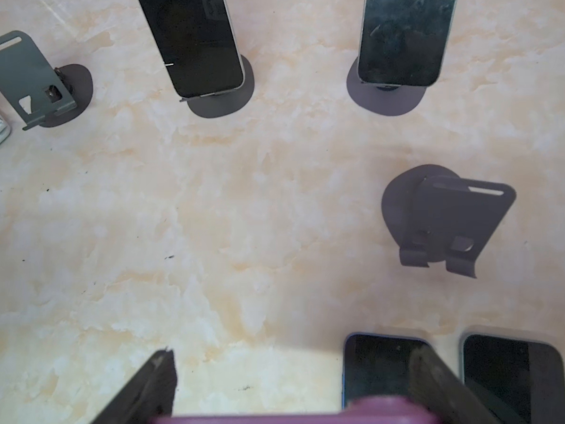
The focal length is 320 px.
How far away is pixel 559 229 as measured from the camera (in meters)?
0.270

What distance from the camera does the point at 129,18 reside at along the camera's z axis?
1.359 ft

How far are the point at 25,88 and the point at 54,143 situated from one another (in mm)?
61

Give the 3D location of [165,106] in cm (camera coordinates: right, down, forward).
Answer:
(-13.6, -11.7, 36.7)

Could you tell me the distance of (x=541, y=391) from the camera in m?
0.238

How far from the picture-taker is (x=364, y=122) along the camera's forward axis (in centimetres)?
32.3

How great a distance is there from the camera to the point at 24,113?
13.88 inches

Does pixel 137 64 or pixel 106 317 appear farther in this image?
pixel 137 64

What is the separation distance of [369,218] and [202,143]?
0.632 ft

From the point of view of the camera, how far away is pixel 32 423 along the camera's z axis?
29.9cm

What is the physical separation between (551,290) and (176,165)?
36.3 cm

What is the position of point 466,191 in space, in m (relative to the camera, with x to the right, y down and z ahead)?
(0.119, -0.013, 0.201)

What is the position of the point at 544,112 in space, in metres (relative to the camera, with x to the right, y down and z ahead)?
(0.256, -0.092, 0.297)

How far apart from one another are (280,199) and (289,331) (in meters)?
0.114

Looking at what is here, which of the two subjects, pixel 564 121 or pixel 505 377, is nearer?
pixel 505 377

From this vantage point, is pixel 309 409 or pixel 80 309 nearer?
pixel 309 409

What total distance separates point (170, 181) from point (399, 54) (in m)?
0.252

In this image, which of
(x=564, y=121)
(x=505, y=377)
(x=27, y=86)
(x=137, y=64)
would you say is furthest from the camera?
(x=137, y=64)

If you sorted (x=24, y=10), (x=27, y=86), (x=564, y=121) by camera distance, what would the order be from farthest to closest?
(x=24, y=10) → (x=27, y=86) → (x=564, y=121)

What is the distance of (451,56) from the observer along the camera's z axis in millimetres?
327

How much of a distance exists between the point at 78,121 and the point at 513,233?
1.564 feet

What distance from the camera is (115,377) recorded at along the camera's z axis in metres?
0.298

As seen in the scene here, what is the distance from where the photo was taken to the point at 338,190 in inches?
12.18
